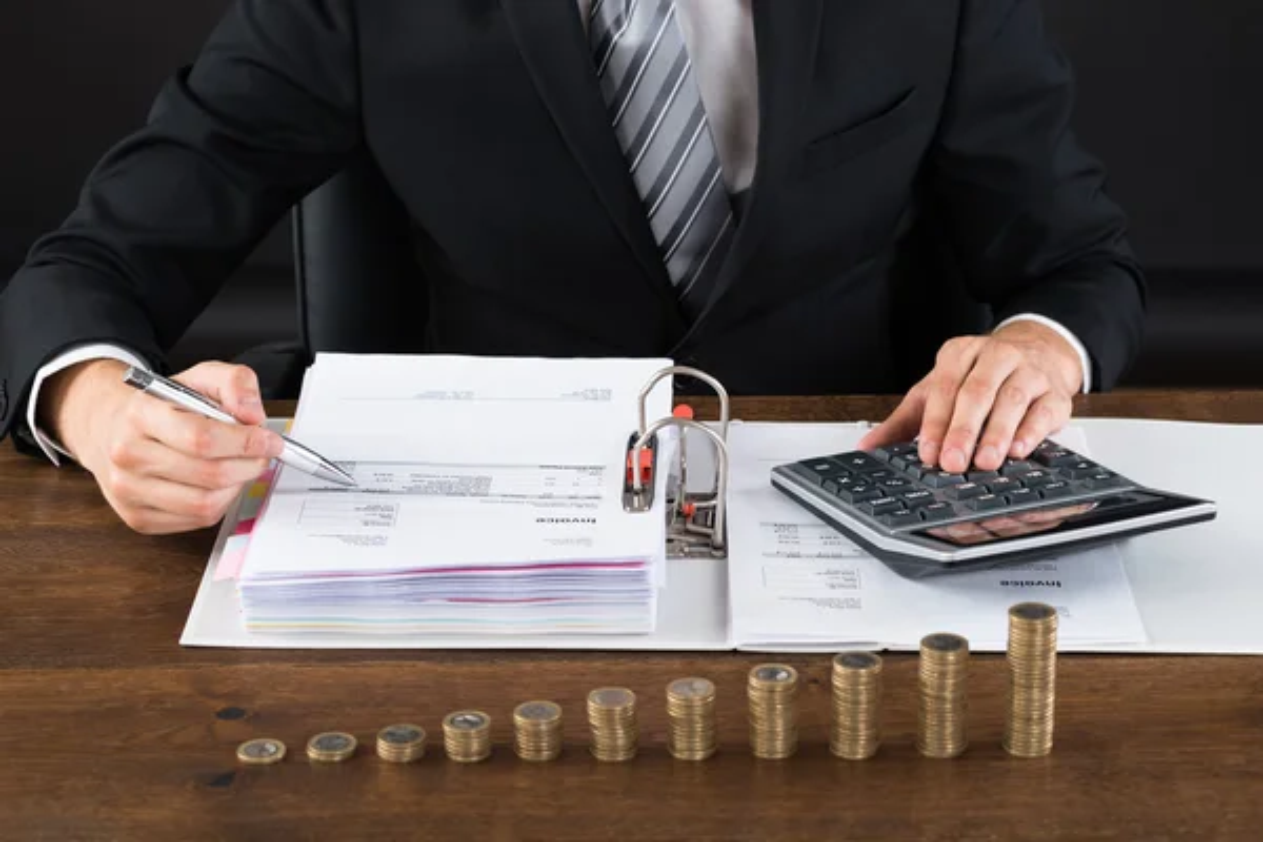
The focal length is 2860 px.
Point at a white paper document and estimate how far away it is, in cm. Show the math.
Pixel: (459, 499)
Endpoints: (253, 533), (662, 495)
Apparent span = √((662 − 253)² + (533 − 495)²) = 411 px
Actual span ≈ 20.4 cm
Depth = focal length × actual span / apparent span = 2860 × 20.4 / 411 = 142.0 cm
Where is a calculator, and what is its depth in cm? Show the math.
Pixel: (979, 508)
Endpoints: (773, 483), (1211, 512)
Apparent span = √((1211 − 773)² + (512 − 483)²) = 439 px
Actual span ≈ 21.9 cm
Depth = focal length × actual span / apparent span = 2860 × 21.9 / 439 = 142.7 cm
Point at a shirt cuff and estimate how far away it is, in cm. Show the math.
Pixel: (64, 365)
Endpoints: (32, 434), (106, 344)
Apparent span = √((106 − 32)² + (434 − 344)²) = 117 px
Actual span ≈ 6.6 cm
Depth = focal length × actual span / apparent span = 2860 × 6.6 / 117 = 161.3 cm
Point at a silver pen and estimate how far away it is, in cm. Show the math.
Pixel: (217, 413)
Endpoints: (127, 369), (356, 485)
Apparent span = √((356 − 127)² + (485 − 369)²) = 257 px
Actual span ≈ 13.2 cm
Depth = focal length × actual span / apparent span = 2860 × 13.2 / 257 = 146.9 cm
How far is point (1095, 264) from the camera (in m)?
1.864
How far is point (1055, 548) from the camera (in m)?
1.390
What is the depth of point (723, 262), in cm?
185.1
